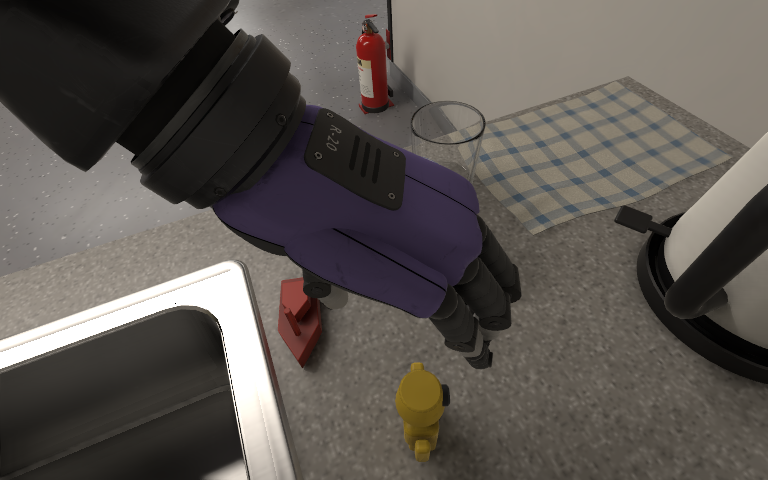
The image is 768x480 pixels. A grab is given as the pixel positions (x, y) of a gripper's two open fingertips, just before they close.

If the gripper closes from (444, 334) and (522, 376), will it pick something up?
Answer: No

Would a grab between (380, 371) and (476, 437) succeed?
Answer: Yes

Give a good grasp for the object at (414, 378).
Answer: [[383, 398], [455, 436]]

